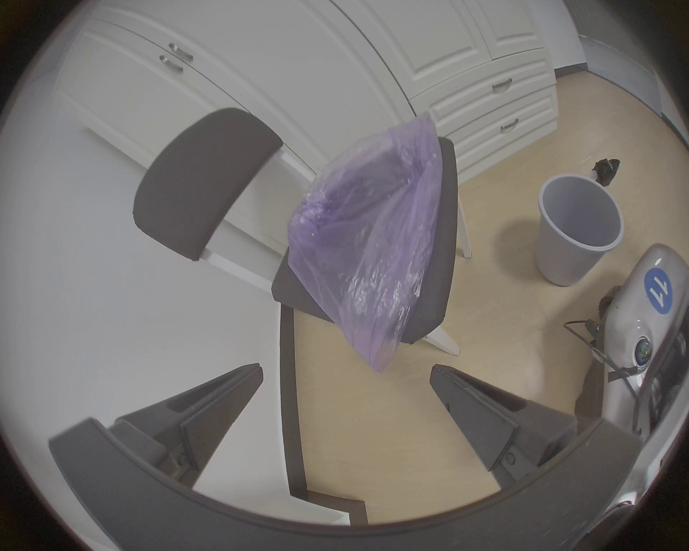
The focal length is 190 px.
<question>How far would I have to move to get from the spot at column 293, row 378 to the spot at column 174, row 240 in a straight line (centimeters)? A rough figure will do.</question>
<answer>Approximately 78 centimeters</answer>
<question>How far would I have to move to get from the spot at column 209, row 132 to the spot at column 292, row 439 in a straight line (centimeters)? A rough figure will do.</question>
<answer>Approximately 108 centimeters</answer>
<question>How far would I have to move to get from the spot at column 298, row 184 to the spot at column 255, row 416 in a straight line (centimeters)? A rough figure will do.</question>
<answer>Approximately 90 centimeters</answer>
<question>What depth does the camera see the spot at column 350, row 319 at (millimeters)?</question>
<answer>Approximately 176 millimeters</answer>
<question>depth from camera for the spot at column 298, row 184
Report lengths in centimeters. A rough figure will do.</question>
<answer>Approximately 63 centimeters</answer>
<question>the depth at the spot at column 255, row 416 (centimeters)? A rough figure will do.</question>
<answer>Approximately 58 centimeters</answer>
